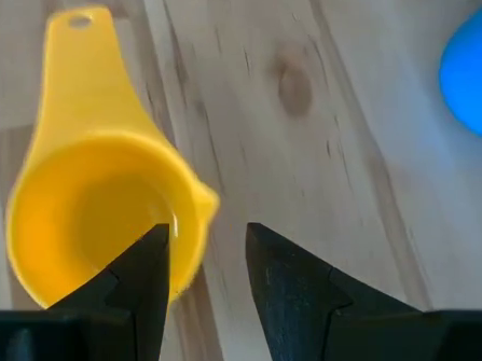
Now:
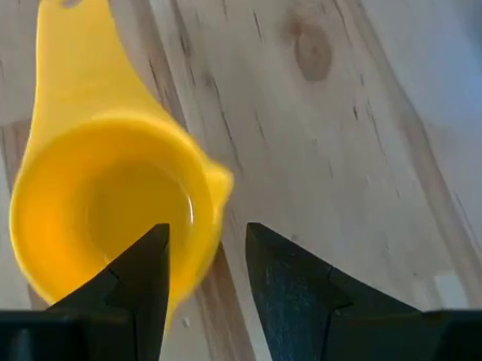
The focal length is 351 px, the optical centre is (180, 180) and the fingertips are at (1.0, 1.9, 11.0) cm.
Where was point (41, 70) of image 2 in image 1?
[46, 85]
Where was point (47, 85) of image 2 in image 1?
[52, 100]
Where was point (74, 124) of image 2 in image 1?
[76, 137]
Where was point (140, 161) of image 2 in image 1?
[132, 176]
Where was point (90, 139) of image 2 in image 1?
[88, 152]
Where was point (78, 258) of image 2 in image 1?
[68, 264]
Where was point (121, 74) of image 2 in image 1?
[123, 97]
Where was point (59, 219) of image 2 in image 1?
[51, 226]
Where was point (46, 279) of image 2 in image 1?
[38, 283]
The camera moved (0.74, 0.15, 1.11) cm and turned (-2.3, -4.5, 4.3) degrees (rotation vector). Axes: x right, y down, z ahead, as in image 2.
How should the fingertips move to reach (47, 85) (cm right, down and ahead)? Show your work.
Same point in image 1: (52, 100)
Lens distortion: small
With the camera's turn undone = (52, 100) rotated by (2.3, 4.5, -4.3) degrees = (75, 96)
Parallax in x = 75 - 47 = 28 px
Pixels from centre = 75 - 180 = -105 px
Depth = (focal length * move right - pixels from centre * move ahead) / parallax = (351 * 0.74 - (-105) * 1.11) / 28 = (259.74 - (-116.55)) / 28 = 376.29 / 28 = 13.4 cm
Right of the camera = (x - centre x) * depth / focal length = (47 - 180) * 13.4 / 351 = -5.1 cm
Down from the camera = (y - centre y) * depth / focal length = (85 - 180) * 13.4 / 351 = -3.6 cm
Offset = (right, down, depth) - fingertips = (-5.1, -3.6, 13.4) - (1.0, 1.9, 11.0) = (-6.1, -5.5, 2.4) cm
Would closing now pinch that exact spot? no
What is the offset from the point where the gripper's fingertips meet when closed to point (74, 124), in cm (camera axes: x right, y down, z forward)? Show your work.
Same point in image 1: (76, 137)
Lens distortion: small
With the camera's turn undone = (76, 137) rotated by (2.3, 4.5, -4.3) degrees = (101, 130)
Parallax in x = 101 - 74 = 27 px
Pixels from centre = 101 - 180 = -79 px
Depth = (focal length * move right - pixels from centre * move ahead) / parallax = (351 * 0.74 - (-79) * 1.11) / 27 = (259.74 - (-87.69)) / 27 = 347.43 / 27 = 12.9 cm
Right of the camera = (x - centre x) * depth / focal length = (74 - 180) * 12.9 / 351 = -3.9 cm
Down from the camera = (y - centre y) * depth / focal length = (124 - 180) * 12.9 / 351 = -2.1 cm
Offset = (right, down, depth) - fingertips = (-3.9, -2.1, 12.9) - (1.0, 1.9, 11.0) = (-4.9, -4.0, 1.9) cm
Would closing now pinch that exact spot? no
